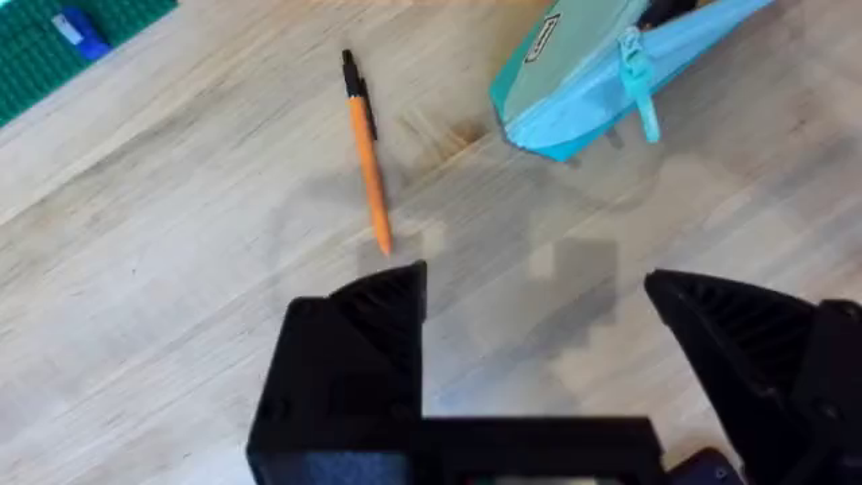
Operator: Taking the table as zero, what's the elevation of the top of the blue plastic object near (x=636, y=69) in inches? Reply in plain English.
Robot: It reaches 3.9 inches.
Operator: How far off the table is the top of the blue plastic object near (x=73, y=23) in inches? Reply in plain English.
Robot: It reaches 0.9 inches.
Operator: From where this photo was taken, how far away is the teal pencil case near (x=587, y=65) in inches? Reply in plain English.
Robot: That's 10.5 inches.
